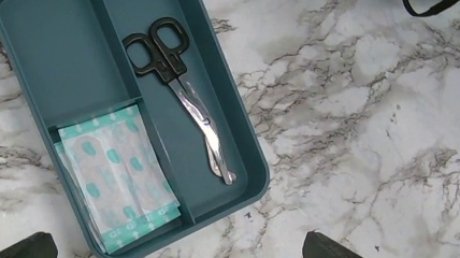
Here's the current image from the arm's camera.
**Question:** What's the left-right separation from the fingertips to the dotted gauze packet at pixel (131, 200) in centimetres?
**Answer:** It's 4.3 centimetres to the left.

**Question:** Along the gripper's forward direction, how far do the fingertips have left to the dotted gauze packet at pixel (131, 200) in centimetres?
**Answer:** Looks like 11.7 centimetres.

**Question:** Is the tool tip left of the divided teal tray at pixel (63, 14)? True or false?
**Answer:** false

